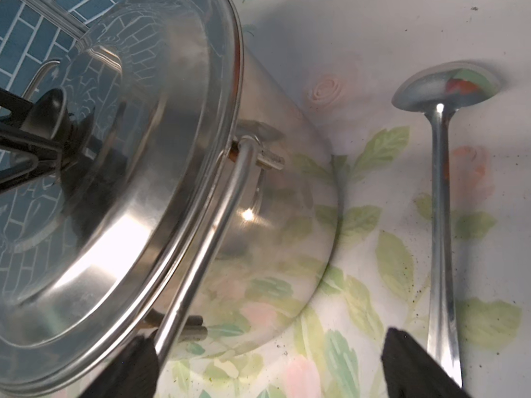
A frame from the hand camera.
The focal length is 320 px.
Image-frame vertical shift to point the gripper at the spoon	up
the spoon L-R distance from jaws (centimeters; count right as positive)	15.4
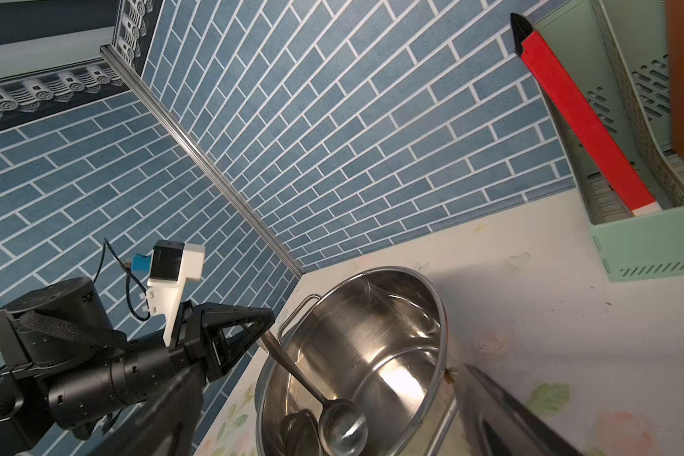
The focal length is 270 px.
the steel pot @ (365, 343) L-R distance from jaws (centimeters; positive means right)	7.5
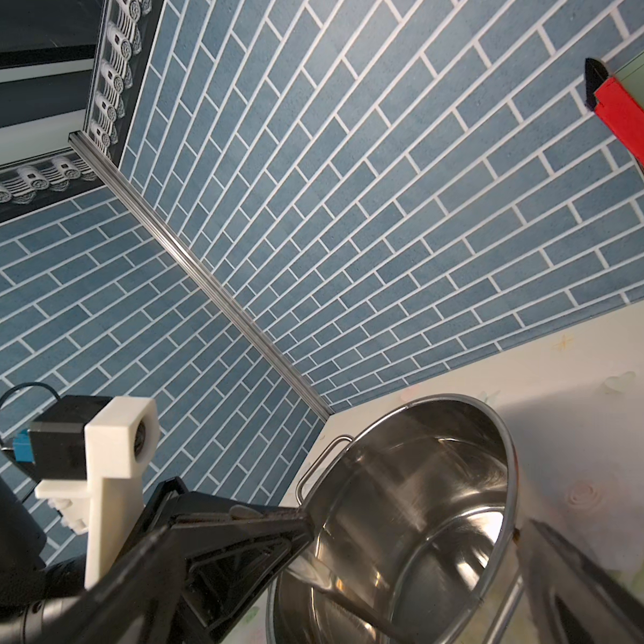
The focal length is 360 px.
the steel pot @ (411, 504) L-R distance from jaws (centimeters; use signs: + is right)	8.9
